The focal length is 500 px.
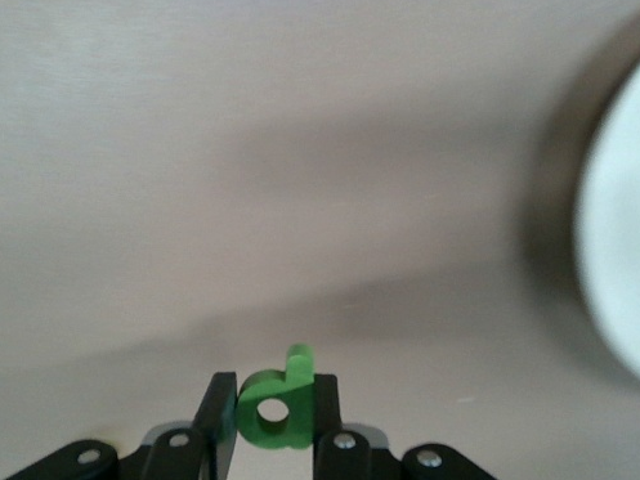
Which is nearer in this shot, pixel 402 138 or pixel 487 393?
pixel 402 138

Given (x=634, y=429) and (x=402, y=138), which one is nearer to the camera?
(x=402, y=138)

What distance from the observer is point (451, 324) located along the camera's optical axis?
236mm

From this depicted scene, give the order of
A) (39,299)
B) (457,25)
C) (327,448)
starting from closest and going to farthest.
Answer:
(327,448) < (457,25) < (39,299)

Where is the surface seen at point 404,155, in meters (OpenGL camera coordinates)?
(0.036, 0.036, -0.211)

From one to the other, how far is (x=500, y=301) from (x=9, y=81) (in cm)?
23.0

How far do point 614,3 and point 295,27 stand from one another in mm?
128

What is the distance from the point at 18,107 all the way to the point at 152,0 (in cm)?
6.9

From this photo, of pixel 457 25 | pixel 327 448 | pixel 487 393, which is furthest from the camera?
pixel 487 393

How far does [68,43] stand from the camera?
18.9 cm

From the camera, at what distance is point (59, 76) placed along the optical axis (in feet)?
0.633

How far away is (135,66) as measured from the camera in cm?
19.3

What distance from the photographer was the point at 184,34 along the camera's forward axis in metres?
0.191

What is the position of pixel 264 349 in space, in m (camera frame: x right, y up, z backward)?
(-0.026, -0.051, -0.234)

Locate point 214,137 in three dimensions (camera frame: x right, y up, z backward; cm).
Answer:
(-4.4, 4.3, -20.4)

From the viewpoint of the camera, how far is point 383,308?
0.759 ft

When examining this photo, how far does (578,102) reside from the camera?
0.207 m

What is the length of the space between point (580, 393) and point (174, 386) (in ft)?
0.653

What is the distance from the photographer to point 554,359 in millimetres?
244

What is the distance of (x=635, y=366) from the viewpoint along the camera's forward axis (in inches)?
8.69

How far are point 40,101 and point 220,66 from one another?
0.074 m

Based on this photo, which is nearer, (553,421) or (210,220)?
(210,220)

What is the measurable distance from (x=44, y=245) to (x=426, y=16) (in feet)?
0.612
